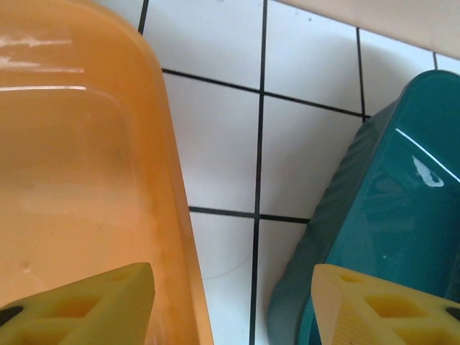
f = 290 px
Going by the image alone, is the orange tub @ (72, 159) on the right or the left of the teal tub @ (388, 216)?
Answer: left
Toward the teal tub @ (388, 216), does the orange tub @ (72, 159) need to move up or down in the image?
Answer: down
